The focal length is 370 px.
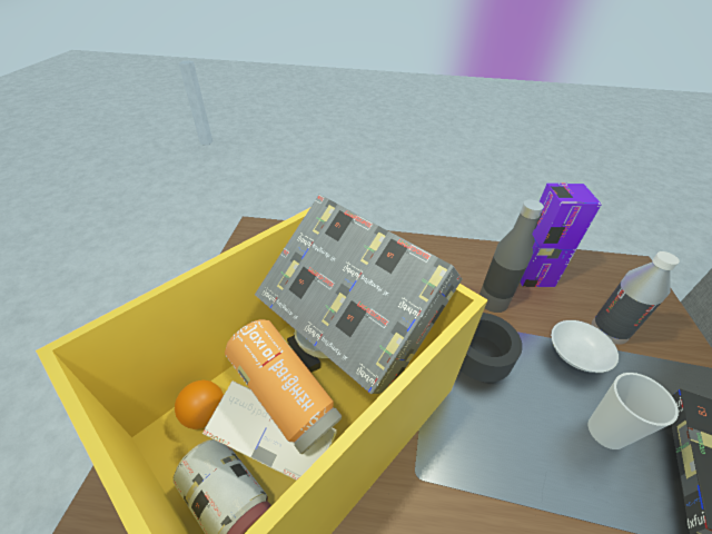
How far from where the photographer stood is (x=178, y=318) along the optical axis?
491 mm

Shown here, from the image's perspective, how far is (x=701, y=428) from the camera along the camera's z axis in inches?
21.07

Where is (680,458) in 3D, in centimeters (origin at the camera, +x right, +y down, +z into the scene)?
(46.1, 27.3, 53.2)

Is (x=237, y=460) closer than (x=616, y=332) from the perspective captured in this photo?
Yes

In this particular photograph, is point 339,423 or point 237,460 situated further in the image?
point 339,423

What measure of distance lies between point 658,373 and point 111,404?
33.37 inches

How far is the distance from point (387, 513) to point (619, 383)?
36.7 cm

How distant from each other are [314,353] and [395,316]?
21.6 centimetres

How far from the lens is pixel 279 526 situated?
294mm

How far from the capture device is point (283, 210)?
7.583 feet

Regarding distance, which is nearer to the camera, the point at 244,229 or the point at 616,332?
the point at 616,332

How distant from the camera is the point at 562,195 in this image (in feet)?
2.175

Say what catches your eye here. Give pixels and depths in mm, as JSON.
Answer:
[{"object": "box", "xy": [358, 293], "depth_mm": 440}, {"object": "bowl", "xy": [584, 346], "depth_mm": 673}, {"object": "cup", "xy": [622, 422], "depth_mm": 496}]

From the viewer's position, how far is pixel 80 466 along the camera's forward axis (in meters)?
1.224

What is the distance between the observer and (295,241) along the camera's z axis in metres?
0.503

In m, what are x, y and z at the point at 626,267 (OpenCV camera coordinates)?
(0.609, 0.001, 0.840)

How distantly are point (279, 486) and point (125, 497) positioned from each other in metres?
0.244

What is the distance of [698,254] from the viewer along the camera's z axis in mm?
2114
